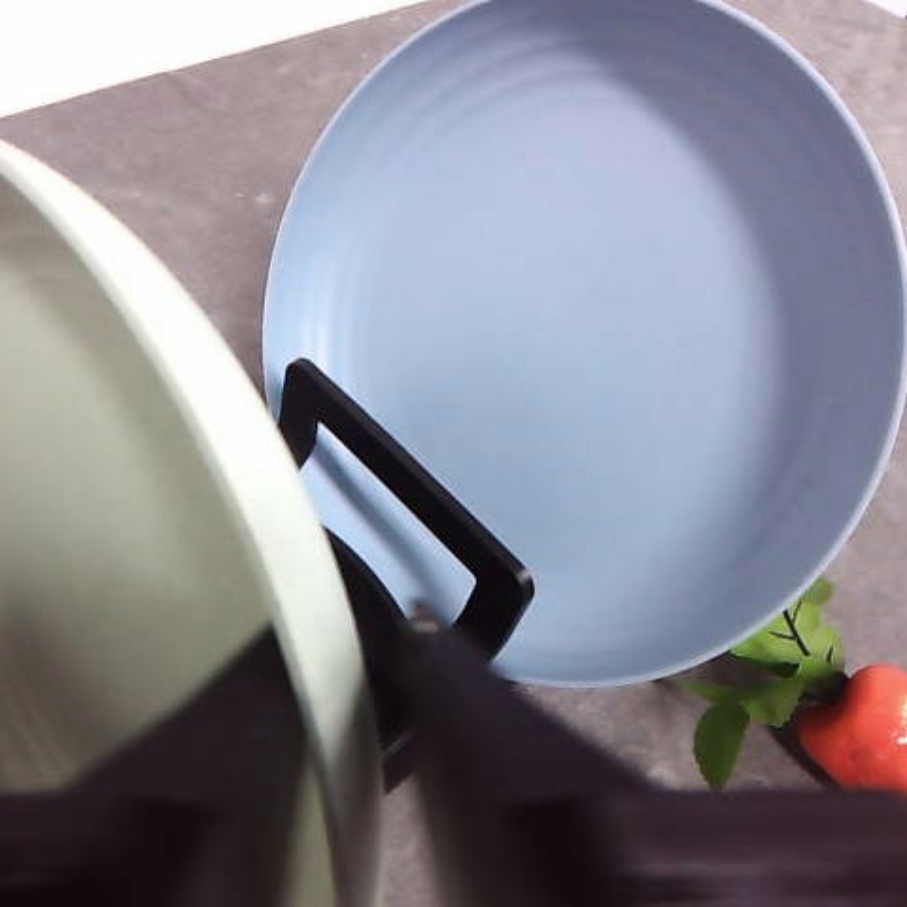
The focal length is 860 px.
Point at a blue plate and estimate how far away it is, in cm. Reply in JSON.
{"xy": [609, 341], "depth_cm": 26.3}
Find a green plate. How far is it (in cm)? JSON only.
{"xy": [44, 513], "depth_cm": 18.3}
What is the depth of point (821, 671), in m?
0.28
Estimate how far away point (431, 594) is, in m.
0.29
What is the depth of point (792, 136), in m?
0.21
